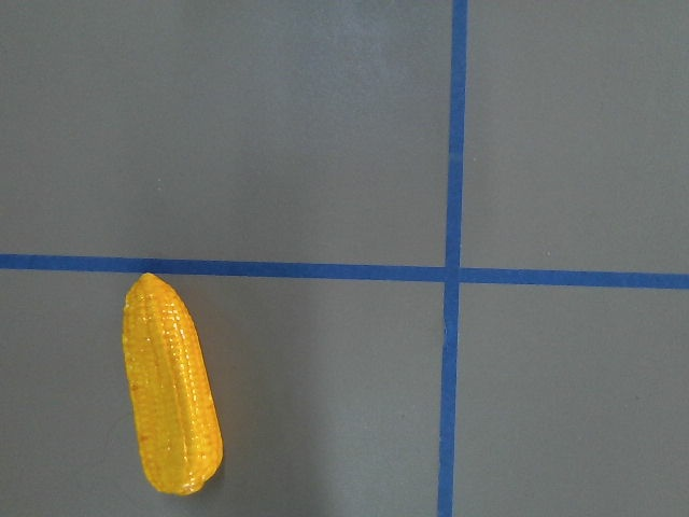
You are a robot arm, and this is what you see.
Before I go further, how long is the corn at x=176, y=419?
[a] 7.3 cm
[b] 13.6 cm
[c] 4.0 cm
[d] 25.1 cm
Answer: [b]
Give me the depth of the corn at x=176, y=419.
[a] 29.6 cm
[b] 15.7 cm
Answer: [a]
